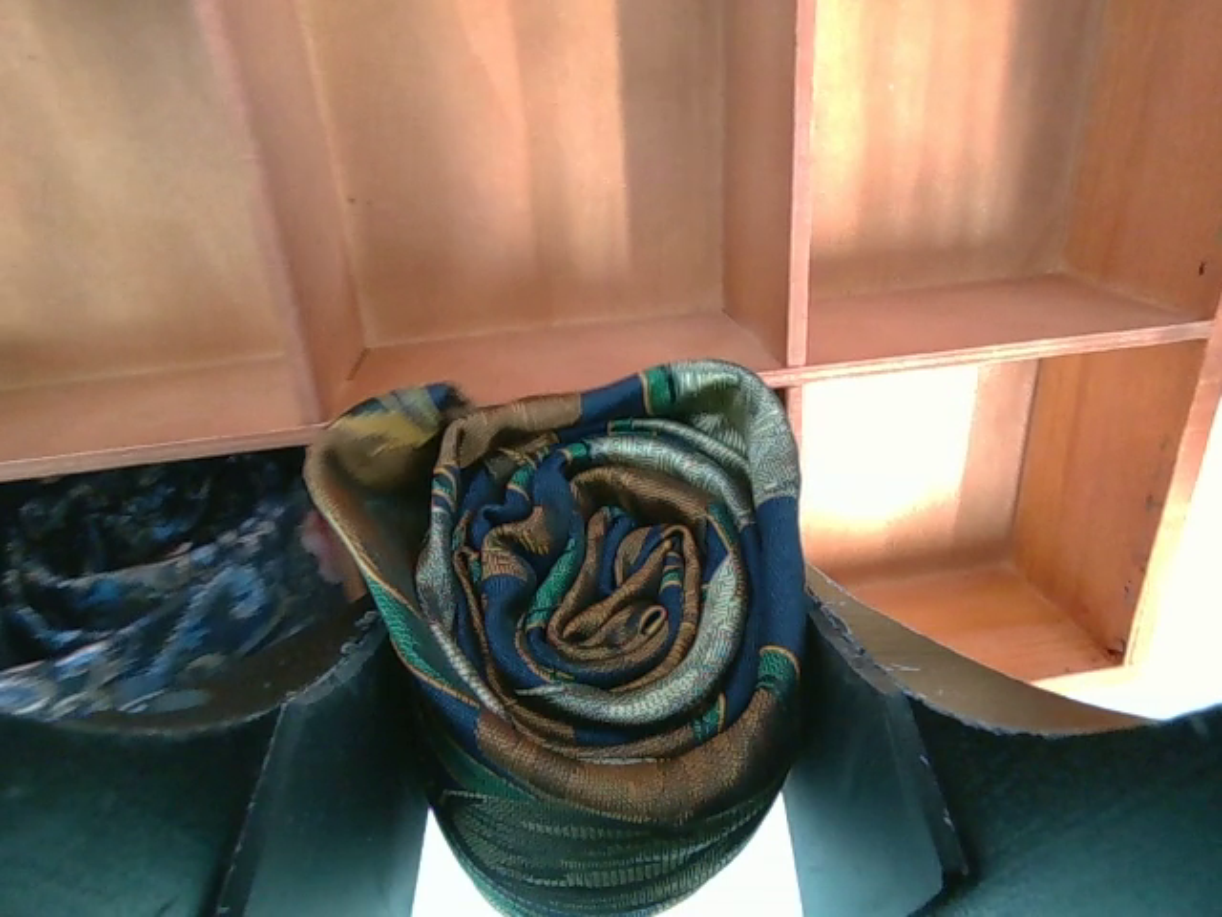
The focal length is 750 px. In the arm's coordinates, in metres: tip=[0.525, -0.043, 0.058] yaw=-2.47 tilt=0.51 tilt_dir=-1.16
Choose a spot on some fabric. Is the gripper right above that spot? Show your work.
Fabric: at (520, 507)
Spot straight below the gripper: (587, 477)
Offset right in the picture: about -0.016 m
Offset up in the picture: about 0.027 m (measured parallel to the ground, though from here the point appears below the landing spot)
Picture right, in the arm's axes = (cos(yaw), sin(yaw)) = (cos(-2.47), sin(-2.47)) = (-0.783, -0.622)
Picture up, in the arm's axes = (-sin(yaw), cos(yaw)) = (0.622, -0.783)
Move = offset right * picture right + offset up * picture up = -0.016 * (-0.783, -0.622) + 0.027 * (0.622, -0.783) = (0.029, -0.011) m
Goal = tip + move = (0.525, -0.043) + (0.029, -0.011) = (0.554, -0.054) m
Distance to move = sqrt(0.029^2 + (-0.011)^2) = 0.031 m
Lined up (within 0.02 m)? 0.031 >= 0.02, so no
